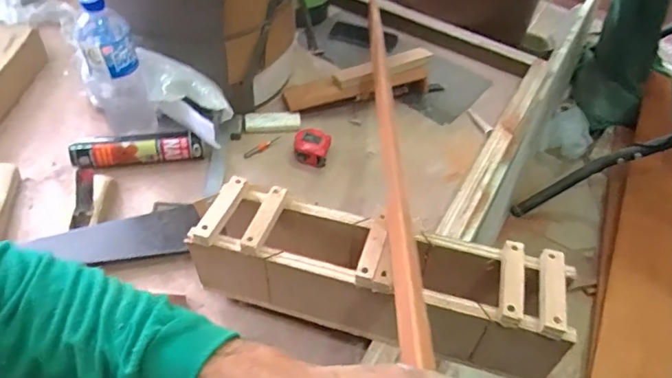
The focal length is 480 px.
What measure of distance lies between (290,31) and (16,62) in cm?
49.9

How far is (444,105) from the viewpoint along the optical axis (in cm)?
99.0

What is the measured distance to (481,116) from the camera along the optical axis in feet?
3.222

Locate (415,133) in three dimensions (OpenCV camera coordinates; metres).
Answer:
(0.154, -0.107, 0.935)

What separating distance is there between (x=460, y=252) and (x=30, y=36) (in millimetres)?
875

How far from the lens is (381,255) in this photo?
1.785 feet

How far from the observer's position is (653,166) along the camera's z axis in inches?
50.04

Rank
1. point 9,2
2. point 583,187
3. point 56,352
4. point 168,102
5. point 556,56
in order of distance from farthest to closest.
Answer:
1. point 583,187
2. point 556,56
3. point 9,2
4. point 168,102
5. point 56,352

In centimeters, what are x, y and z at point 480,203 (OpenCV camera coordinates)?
(23.4, 2.3, 78.2)

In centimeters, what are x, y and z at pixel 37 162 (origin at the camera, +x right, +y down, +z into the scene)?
(-51.4, -4.6, 83.1)

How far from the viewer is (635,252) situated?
1160mm

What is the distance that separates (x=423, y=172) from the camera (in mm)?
868

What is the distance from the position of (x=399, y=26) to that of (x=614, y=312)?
31.50 inches

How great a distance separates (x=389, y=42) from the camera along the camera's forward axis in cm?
110.0

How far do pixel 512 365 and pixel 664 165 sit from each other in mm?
1017

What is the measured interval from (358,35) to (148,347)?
3.129 ft

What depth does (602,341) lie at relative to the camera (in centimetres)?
102.8

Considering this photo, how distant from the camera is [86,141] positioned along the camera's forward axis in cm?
81.0

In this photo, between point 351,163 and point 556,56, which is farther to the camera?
point 556,56

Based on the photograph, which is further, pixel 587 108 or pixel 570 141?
pixel 587 108

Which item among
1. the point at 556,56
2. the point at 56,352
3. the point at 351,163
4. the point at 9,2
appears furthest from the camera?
the point at 556,56

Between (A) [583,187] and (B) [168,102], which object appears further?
(A) [583,187]

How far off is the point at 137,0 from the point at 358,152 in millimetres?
441
